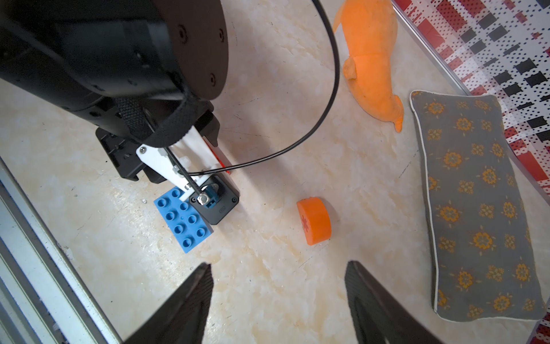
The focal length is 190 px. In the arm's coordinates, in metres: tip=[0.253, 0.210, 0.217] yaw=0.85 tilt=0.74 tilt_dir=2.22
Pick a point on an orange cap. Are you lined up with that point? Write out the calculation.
Orange cap: pixel (314, 214)
Going straight down, the gripper lands at: (253, 242)
Error right in the image ≈ 0.083 m
Error up in the image ≈ 0.039 m
Image right, in the arm's axes = (cos(yaw), sin(yaw)) = (cos(0.85), sin(0.85)) = (0.660, 0.751)
Image up, in the arm's axes = (-sin(yaw), cos(yaw)) = (-0.751, 0.660)
Move = error right × image right + error up × image up = 0.083 × (0.660, 0.751) + 0.039 × (-0.751, 0.660) = (0.025, 0.088) m
Target = tip + move = (0.253, 0.210) + (0.025, 0.088) = (0.278, 0.298) m
Length of the move = √(0.025² + 0.088²) = 0.091 m
Lined up (within 0.02 m)? 0.091 ≥ 0.02, so no
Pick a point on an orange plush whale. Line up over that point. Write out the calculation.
Orange plush whale: pixel (367, 19)
Going straight down, the gripper lands at: (253, 242)
Error right in the image ≈ 0.158 m
Error up in the image ≈ 0.312 m
Image right, in the arm's axes = (cos(yaw), sin(yaw)) = (cos(0.85), sin(0.85)) = (0.660, 0.751)
Image up, in the arm's axes = (-sin(yaw), cos(yaw)) = (-0.751, 0.660)
Move = error right × image right + error up × image up = 0.158 × (0.660, 0.751) + 0.312 × (-0.751, 0.660) = (-0.130, 0.325) m
Target = tip + move = (0.253, 0.210) + (-0.130, 0.325) = (0.123, 0.535) m
Length of the move = √((-0.130)² + 0.325²) = 0.350 m
Lined up before moving (within 0.02 m)? 0.350 ≥ 0.02, so no
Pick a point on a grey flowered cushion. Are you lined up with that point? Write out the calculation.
Grey flowered cushion: pixel (485, 281)
Going straight down, the gripper lands at: (253, 242)
Error right in the image ≈ 0.350 m
Error up in the image ≈ -0.051 m
Image right, in the arm's axes = (cos(yaw), sin(yaw)) = (cos(0.85), sin(0.85)) = (0.660, 0.751)
Image up, in the arm's axes = (-sin(yaw), cos(yaw)) = (-0.751, 0.660)
Move = error right × image right + error up × image up = 0.350 × (0.660, 0.751) + (-0.051) × (-0.751, 0.660) = (0.269, 0.229) m
Target = tip + move = (0.253, 0.210) + (0.269, 0.229) = (0.522, 0.439) m
Length of the move = √(0.269² + 0.229²) = 0.353 m
Lined up (within 0.02 m)? 0.353 ≥ 0.02, so no
